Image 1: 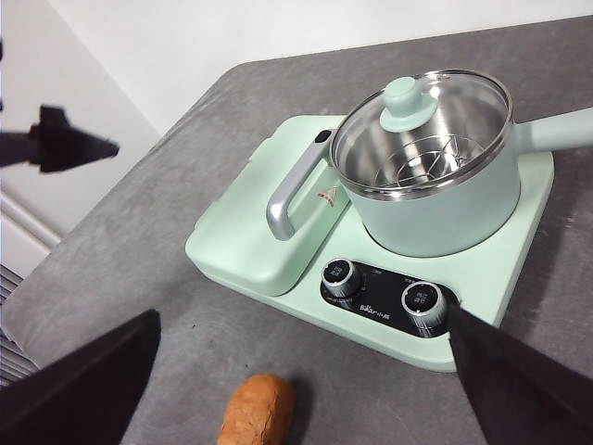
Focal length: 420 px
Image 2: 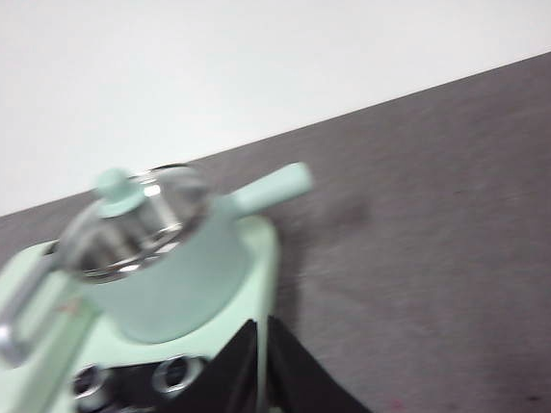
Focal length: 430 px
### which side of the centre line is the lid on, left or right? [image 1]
right

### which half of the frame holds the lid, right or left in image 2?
left

